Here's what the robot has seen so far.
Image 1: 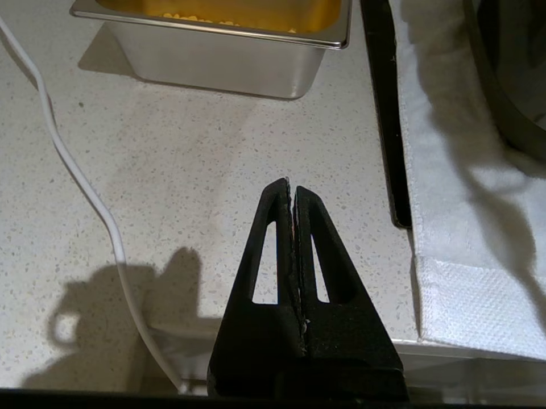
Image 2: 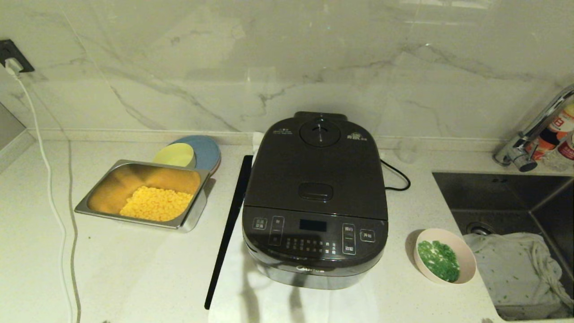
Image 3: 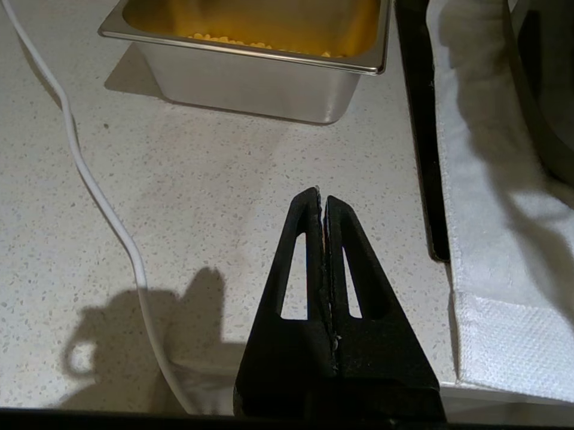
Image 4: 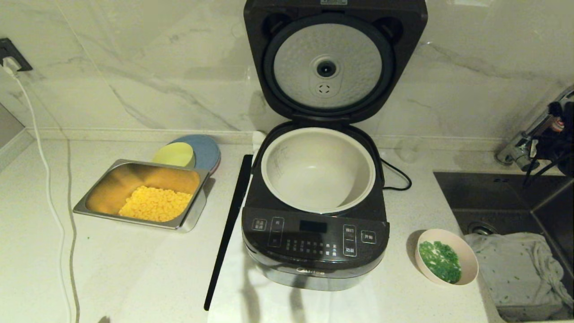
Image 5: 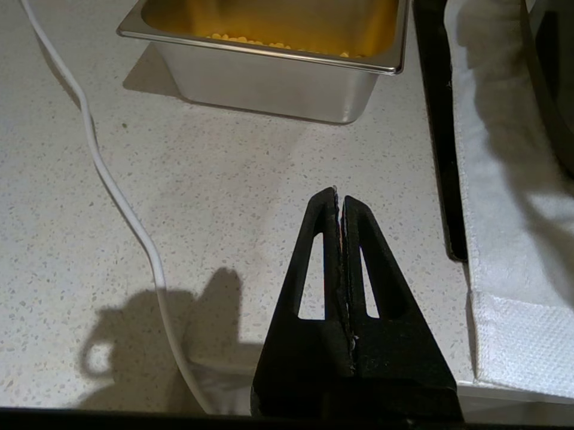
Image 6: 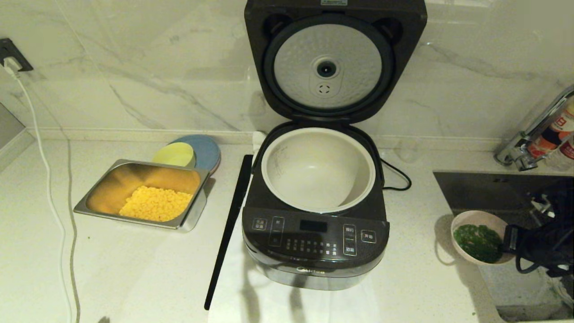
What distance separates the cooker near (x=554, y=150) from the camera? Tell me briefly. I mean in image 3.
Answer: 354 millimetres.
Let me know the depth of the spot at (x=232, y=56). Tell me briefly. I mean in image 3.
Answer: 336 millimetres or so.
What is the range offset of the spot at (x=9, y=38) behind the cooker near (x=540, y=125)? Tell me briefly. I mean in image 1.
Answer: It's 85 millimetres deeper.
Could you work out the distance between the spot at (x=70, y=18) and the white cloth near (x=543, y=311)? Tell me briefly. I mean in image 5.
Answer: Best guess: 608 millimetres.
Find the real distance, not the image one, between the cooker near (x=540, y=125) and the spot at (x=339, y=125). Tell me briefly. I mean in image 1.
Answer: approx 175 millimetres
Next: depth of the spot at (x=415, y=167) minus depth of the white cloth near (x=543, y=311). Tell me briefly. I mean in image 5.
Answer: 88 millimetres, approximately.
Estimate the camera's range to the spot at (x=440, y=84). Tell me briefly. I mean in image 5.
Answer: Its depth is about 457 millimetres.
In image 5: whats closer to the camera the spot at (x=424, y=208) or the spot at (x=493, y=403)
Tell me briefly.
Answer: Looks like the spot at (x=493, y=403).
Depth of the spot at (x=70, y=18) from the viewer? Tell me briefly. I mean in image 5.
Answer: Somewhere near 497 millimetres.
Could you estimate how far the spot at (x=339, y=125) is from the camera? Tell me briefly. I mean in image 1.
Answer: Around 400 millimetres.
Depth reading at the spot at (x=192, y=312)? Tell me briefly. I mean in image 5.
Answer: Close to 293 millimetres.
